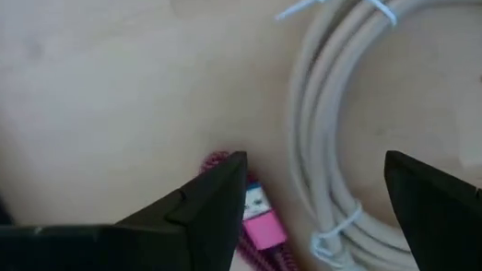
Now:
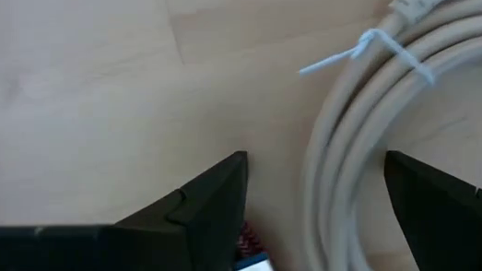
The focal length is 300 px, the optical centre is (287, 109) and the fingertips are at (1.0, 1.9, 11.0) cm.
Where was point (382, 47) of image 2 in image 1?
out of view
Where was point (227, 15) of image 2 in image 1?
out of view
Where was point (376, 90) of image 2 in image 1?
[343, 30]
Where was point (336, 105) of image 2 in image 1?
[309, 45]
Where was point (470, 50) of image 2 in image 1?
out of view
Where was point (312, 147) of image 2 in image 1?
[291, 94]
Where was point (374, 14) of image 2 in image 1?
out of view
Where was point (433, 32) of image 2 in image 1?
out of view
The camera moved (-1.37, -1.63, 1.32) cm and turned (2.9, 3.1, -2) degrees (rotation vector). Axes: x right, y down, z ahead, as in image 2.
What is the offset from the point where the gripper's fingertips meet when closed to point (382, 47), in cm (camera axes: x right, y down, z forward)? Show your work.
Match in image 1: out of view, so can't triangulate
Depth ≈ 9.7 cm
Right of the camera = (x − centre x) × depth ÷ focal length = (382 − 287) × 9.7 ÷ 300 = 3.1 cm
Down from the camera = (y − centre y) × depth ÷ focal length = (47 − 109) × 9.7 ÷ 300 = -2.0 cm
From the fingertips = (right, down, depth) − fingertips = (3.1, -2.0, 9.7) − (1.0, 1.9, 11.0) = (2.1, -3.9, -1.3) cm
Would the fingertips close on that exact spot? no
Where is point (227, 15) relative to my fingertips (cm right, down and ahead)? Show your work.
Match in image 1: out of view, so can't triangulate
Depth ≈ 10.3 cm
Right of the camera = (x − centre x) × depth ÷ focal length = (227 − 287) × 10.3 ÷ 300 = -2.1 cm
Down from the camera = (y − centre y) × depth ÷ focal length = (15 − 109) × 10.3 ÷ 300 = -3.2 cm
From the fingertips = (right, down, depth) − fingertips = (-2.1, -3.2, 10.3) − (1.0, 1.9, 11.0) = (-3.1, -5.1, -0.7) cm
Would the fingertips close on that exact spot? no
